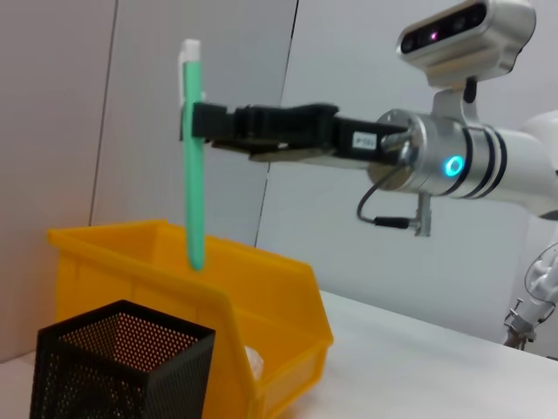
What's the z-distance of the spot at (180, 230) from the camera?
53.9 centimetres.

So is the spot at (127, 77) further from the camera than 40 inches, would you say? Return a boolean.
False

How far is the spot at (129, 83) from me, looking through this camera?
Approximately 52.3 centimetres.

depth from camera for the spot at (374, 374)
Estimated at 56.6 centimetres.

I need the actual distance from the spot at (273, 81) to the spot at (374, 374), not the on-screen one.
Close to 45.8 centimetres.

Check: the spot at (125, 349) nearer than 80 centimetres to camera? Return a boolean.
True

